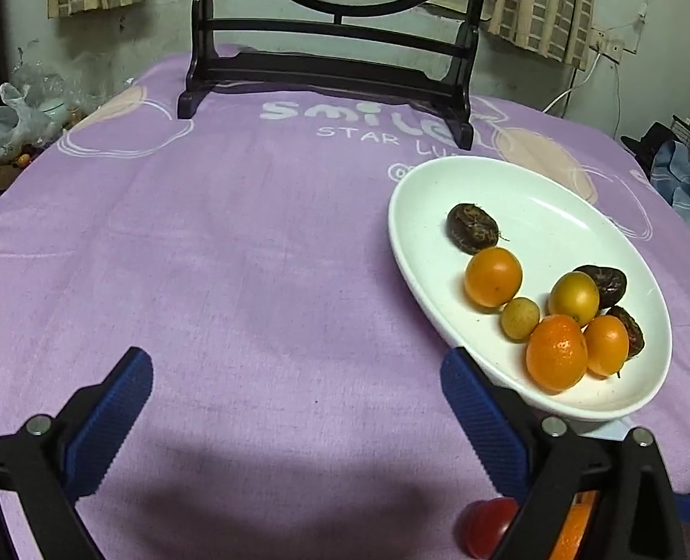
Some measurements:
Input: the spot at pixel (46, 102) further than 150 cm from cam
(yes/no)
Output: no
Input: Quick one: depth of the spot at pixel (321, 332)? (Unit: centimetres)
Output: 20.0 cm
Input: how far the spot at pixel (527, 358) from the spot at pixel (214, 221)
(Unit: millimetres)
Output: 220 mm
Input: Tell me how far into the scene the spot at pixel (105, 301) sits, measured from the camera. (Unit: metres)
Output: 0.178 m
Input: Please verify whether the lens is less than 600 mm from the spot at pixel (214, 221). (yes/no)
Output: yes
